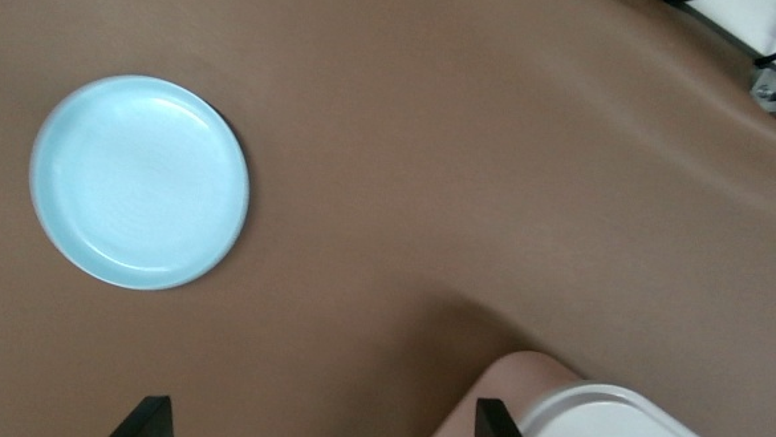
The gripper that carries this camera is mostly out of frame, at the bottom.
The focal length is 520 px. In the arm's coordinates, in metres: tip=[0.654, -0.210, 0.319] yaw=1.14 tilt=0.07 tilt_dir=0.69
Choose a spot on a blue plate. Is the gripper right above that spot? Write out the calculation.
Blue plate: pixel (141, 181)
Where the gripper would land: (324, 257)
Gap right in the picture ≈ -0.161 m
Gap up in the picture ≈ 0.076 m
Picture right, in the arm's axes = (cos(yaw), sin(yaw)) = (cos(1.14), sin(1.14)) = (0.418, 0.909)
Picture up, in the arm's axes = (-sin(yaw), cos(yaw)) = (-0.909, 0.418)
Move = gap right × picture right + gap up × picture up = -0.161 × (0.418, 0.909) + 0.076 × (-0.909, 0.418) = (-0.136, -0.115) m
New position = tip + move = (0.654, -0.210) + (-0.136, -0.115) = (0.518, -0.325) m
Length of the move = √((-0.136)² + (-0.115)²) = 0.178 m
Lined up (within 0.02 m)? 0.178 ≥ 0.02, so no
